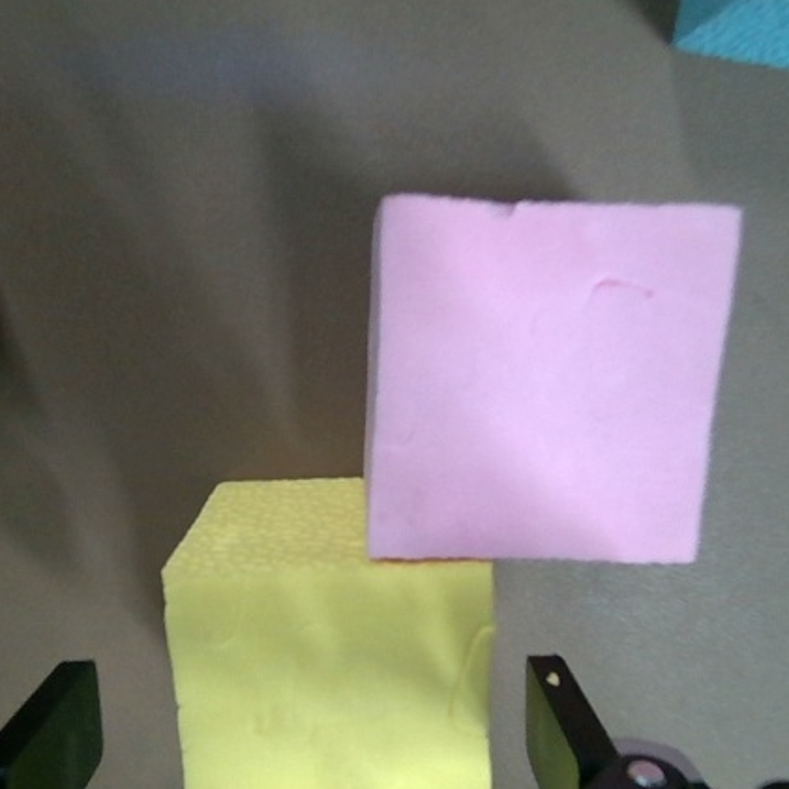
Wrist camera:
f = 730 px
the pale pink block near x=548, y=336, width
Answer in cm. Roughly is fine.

6 cm wide.

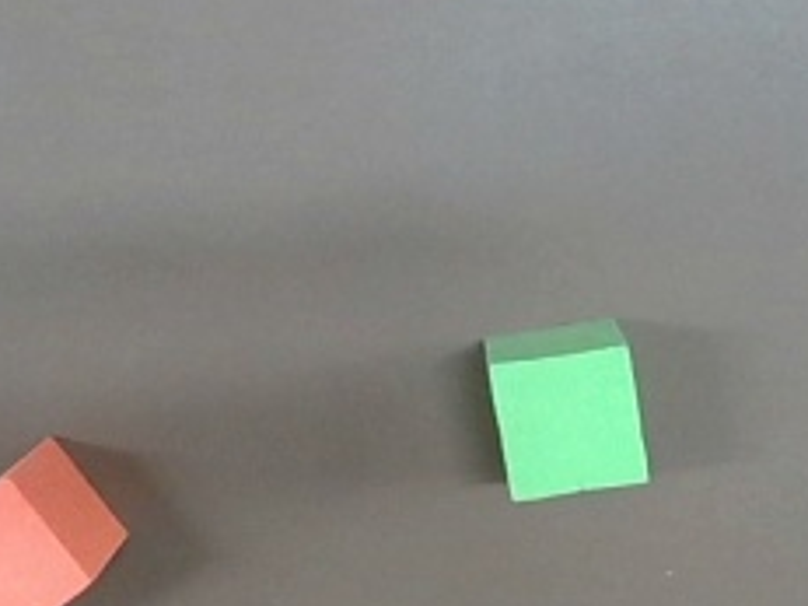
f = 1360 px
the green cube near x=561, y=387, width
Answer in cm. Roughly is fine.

6 cm wide.

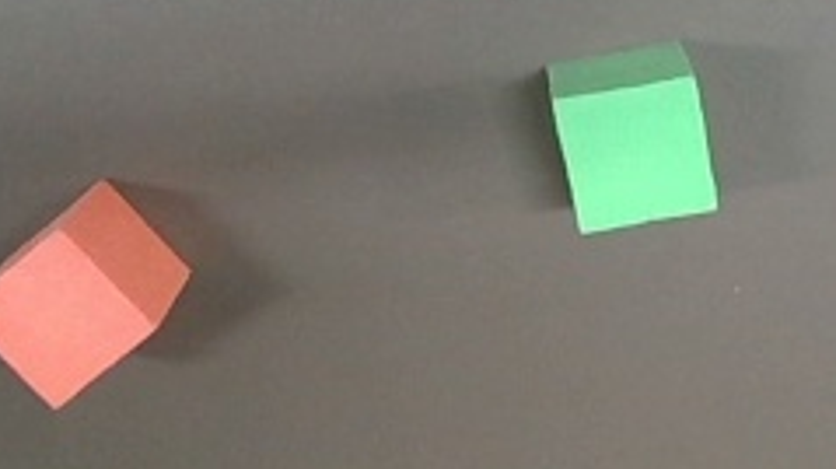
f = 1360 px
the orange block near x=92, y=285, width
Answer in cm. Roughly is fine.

8 cm wide.

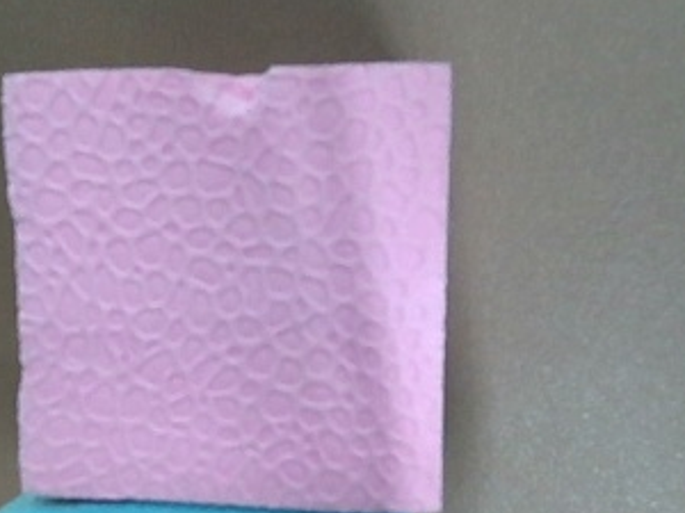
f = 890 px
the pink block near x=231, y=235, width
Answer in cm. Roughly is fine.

6 cm wide.

